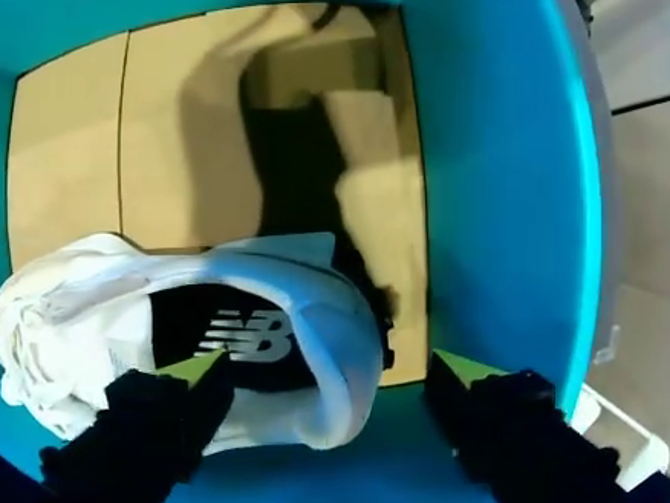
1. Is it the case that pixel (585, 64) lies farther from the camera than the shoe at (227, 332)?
Yes.
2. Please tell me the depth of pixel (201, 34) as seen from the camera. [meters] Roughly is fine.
Estimated at 0.18 m.
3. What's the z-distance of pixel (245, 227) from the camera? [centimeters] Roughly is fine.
Somewhere near 20 cm.
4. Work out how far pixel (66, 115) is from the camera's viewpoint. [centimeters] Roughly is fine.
It's roughly 17 cm from the lens.
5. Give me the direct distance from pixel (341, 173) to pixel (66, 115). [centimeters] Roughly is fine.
Roughly 23 cm.
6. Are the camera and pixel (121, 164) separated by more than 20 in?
No.
